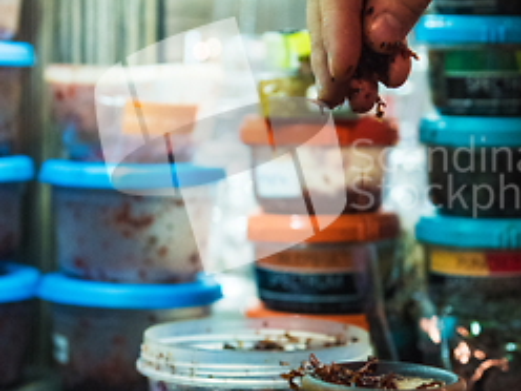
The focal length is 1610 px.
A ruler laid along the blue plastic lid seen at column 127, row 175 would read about 116 mm.
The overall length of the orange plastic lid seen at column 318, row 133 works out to 98 mm.
